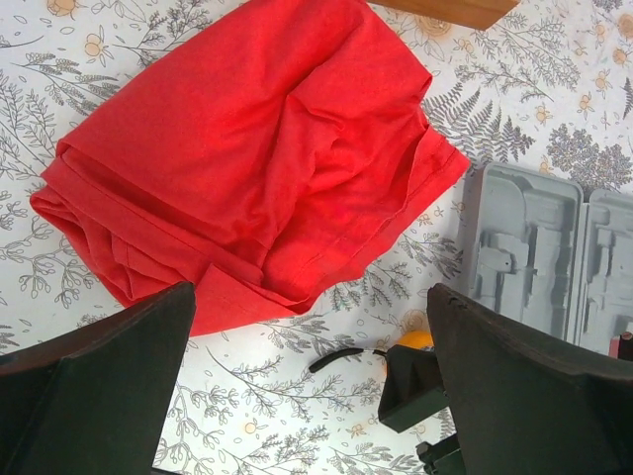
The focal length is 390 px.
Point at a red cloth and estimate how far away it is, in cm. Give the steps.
Pixel: (269, 157)
Edge pixels: (112, 293), (402, 42)
Size in the image = sqrt((402 - 112)^2 + (293 - 42)^2) = 384 px
True size ≈ 29.2 cm
Depth = focal length * true size / size in the image = 390 * 29.2 / 384 = 29.7 cm
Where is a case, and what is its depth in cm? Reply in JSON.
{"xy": [548, 261], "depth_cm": 38.9}
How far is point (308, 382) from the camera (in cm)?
33.2
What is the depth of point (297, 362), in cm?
33.0
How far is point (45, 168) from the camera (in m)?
0.285
